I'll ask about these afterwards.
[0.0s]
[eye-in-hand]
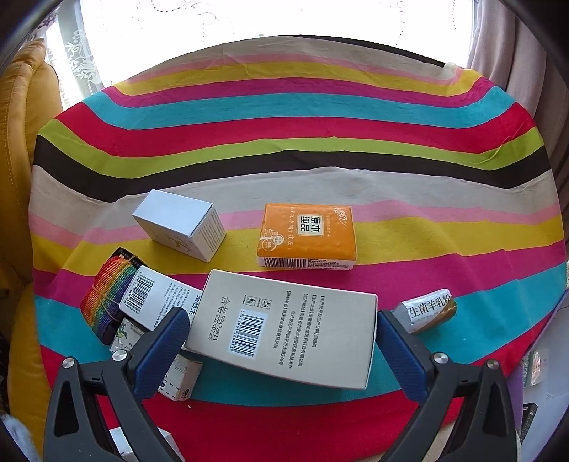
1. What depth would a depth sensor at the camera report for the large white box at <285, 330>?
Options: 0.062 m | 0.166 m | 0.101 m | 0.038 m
0.101 m
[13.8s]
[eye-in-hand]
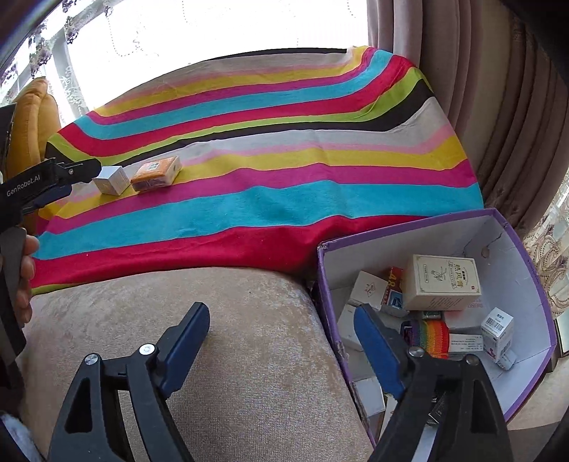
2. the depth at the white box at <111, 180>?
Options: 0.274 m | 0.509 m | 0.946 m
0.274 m
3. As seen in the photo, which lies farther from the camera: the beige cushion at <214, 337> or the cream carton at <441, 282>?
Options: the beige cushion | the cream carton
the cream carton
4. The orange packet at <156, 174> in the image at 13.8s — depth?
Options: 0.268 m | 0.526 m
0.268 m
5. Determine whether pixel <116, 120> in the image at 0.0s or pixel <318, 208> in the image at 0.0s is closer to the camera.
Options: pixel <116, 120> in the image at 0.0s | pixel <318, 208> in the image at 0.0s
pixel <318, 208> in the image at 0.0s
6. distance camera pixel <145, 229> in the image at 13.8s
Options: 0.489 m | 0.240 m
0.240 m
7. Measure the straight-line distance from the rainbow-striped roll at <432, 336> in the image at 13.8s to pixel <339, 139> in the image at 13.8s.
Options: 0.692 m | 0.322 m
0.322 m
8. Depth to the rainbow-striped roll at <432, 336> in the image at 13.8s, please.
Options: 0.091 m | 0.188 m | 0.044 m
0.188 m
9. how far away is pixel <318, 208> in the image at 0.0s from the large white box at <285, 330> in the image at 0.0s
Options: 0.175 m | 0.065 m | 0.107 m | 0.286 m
0.107 m
